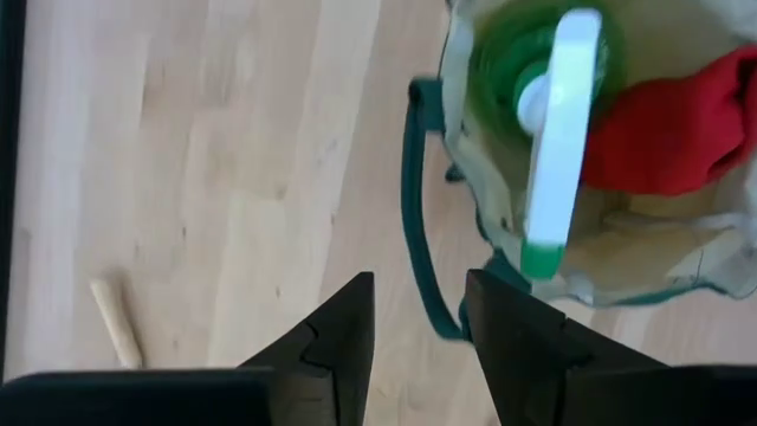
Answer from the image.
The approach depth from the fingertips to the red glove located at (668, 124) is about 8.8 cm.
The end effector points straight at the red glove located at (668, 124) after shifting 12.6 cm right and 3.5 cm up.
